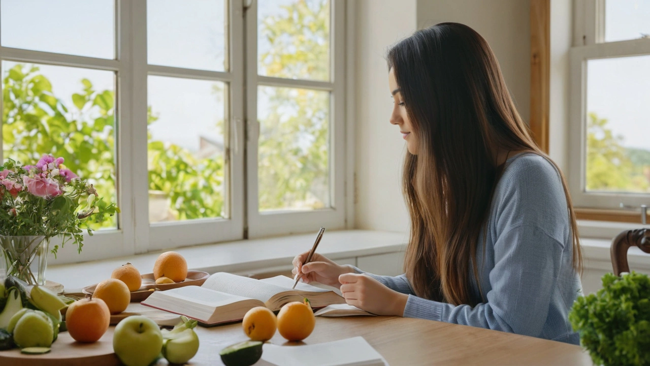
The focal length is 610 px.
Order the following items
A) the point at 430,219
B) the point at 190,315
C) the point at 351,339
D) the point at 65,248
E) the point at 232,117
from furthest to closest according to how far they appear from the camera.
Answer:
the point at 232,117, the point at 65,248, the point at 430,219, the point at 190,315, the point at 351,339

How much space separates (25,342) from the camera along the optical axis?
3.13 feet

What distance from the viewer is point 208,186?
247 centimetres

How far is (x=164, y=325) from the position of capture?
3.77ft

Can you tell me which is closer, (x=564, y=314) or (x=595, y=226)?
(x=564, y=314)

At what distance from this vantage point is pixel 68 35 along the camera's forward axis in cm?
207

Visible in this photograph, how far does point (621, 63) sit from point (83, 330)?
255cm

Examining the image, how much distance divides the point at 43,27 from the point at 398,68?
1.25 m

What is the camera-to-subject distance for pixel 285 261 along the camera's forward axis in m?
2.10

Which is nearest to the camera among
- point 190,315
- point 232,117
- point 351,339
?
point 351,339

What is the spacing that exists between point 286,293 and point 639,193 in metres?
2.04

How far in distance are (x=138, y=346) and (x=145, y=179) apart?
4.66 ft

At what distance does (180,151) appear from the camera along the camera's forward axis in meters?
2.39

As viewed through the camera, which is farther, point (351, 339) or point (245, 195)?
point (245, 195)

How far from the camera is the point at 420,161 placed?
59.3 inches

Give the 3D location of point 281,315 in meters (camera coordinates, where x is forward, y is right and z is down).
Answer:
(1.08, -0.08, 0.23)

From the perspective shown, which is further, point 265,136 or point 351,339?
point 265,136

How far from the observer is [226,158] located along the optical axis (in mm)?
2514

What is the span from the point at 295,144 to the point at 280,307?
1543 mm

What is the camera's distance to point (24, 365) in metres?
0.92

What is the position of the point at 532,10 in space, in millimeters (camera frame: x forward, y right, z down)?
(2850, 963, -798)

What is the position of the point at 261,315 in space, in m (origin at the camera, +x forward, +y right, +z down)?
(1.07, -0.11, 0.23)

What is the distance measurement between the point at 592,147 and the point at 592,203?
10.2 inches
